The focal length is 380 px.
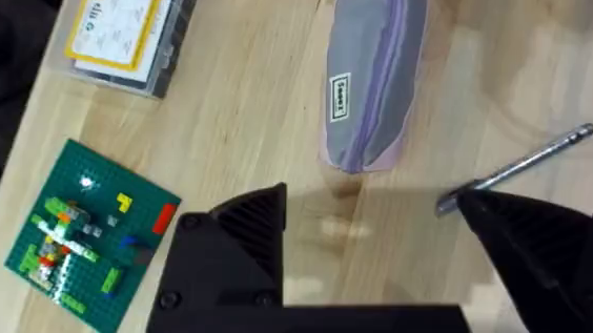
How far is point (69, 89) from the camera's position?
45.2 centimetres

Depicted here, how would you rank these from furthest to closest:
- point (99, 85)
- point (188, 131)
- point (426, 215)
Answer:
point (99, 85), point (188, 131), point (426, 215)

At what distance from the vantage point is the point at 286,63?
0.402 metres

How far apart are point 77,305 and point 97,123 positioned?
0.658ft

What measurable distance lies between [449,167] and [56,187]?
420mm

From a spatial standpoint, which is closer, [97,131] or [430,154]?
[430,154]

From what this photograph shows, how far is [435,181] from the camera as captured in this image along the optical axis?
0.355 m

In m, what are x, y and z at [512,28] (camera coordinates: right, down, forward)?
(0.201, -0.128, 0.365)

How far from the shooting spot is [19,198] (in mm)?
441

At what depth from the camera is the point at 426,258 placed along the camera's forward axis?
13.60 inches

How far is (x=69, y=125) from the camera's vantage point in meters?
0.444

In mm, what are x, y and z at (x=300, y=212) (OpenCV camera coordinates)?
(4, 45, 373)

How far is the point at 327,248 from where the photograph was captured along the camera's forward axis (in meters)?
0.362

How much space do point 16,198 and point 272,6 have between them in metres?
0.370

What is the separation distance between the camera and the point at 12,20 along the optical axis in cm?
161.8

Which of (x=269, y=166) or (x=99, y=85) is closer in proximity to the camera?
(x=269, y=166)

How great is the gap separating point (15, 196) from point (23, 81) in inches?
56.20

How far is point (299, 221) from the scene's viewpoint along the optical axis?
0.372m

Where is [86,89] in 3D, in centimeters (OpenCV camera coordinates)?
(-24.8, -9.1, 44.7)

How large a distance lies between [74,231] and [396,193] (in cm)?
32.9

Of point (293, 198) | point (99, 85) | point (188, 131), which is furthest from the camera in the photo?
point (99, 85)

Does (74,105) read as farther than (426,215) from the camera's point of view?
Yes

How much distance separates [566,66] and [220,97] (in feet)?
1.078
